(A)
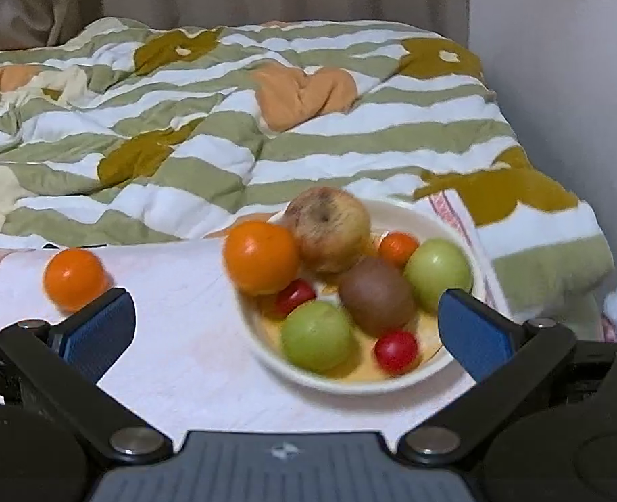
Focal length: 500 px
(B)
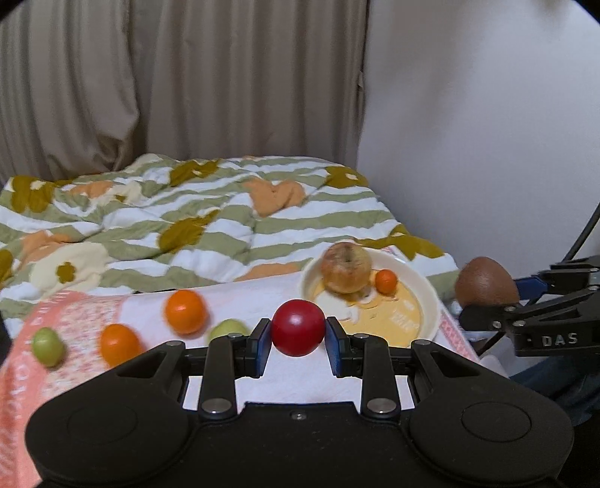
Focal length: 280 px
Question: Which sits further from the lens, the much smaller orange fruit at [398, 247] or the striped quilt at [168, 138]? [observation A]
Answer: the striped quilt

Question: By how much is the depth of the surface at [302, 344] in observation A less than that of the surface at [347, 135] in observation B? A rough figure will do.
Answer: 39 inches

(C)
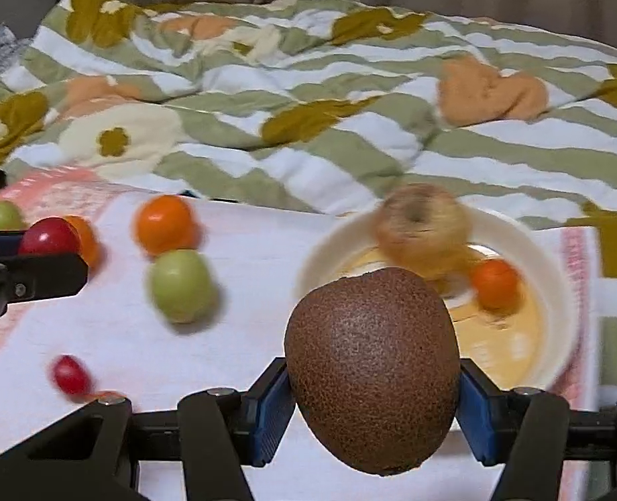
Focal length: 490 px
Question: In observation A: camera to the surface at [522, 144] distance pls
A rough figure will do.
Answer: ~45 inches

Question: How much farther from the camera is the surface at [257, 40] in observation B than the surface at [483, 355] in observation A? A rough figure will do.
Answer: 34 inches

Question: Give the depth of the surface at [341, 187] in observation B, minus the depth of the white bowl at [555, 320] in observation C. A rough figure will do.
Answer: 29 inches

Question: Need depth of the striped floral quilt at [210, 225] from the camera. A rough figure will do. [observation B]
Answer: ~30 inches

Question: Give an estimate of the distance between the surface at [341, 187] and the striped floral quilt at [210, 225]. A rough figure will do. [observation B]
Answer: ~22 inches

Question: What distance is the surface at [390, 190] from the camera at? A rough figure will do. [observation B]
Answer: ~46 inches

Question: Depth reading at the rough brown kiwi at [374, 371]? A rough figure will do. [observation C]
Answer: ~5 inches

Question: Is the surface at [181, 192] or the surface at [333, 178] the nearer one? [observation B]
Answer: the surface at [181, 192]

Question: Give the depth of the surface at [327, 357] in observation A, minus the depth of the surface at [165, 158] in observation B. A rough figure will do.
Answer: -34 inches

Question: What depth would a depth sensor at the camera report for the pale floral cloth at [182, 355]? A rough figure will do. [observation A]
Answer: ~15 inches

